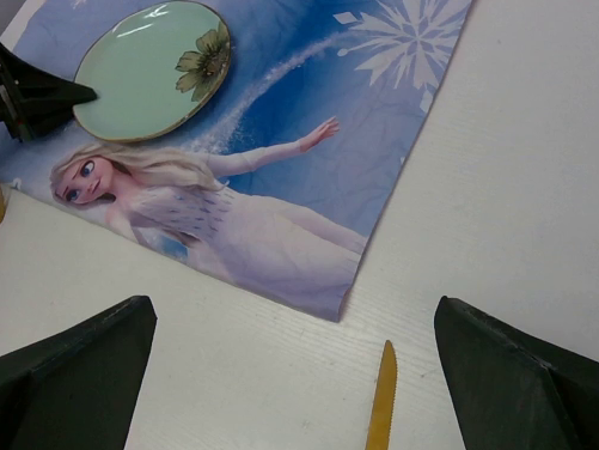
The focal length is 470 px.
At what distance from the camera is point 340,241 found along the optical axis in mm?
413

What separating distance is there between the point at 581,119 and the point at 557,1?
133 millimetres

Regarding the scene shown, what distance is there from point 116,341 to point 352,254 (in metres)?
0.30

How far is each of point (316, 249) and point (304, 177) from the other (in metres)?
0.07

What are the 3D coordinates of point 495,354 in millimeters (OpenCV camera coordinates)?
(43, 28, 102)

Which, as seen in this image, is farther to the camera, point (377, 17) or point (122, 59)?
point (122, 59)

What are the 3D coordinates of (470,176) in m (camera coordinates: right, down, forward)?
(0.147, -0.041, 0.408)

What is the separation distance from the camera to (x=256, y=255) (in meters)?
0.43

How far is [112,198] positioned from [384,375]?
0.33 meters

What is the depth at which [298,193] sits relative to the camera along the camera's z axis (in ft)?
1.45

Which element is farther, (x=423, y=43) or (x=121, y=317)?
(x=423, y=43)

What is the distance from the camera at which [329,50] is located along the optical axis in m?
0.50

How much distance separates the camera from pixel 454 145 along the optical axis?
42.3 cm

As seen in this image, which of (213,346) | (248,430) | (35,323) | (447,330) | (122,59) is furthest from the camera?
(122,59)

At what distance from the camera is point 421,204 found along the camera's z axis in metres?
0.41

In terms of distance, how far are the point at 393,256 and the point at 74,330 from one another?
31.8 centimetres

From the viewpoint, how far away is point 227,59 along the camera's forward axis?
0.52 metres

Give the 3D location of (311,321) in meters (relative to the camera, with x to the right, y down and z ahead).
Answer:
(0.010, 0.081, 0.395)

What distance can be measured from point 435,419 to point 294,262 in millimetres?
168

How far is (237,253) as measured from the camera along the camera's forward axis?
434 mm

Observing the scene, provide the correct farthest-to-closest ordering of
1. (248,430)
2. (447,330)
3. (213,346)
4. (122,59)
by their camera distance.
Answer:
(122,59), (213,346), (248,430), (447,330)

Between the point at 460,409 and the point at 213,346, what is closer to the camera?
the point at 460,409

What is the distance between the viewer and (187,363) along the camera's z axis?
0.41m
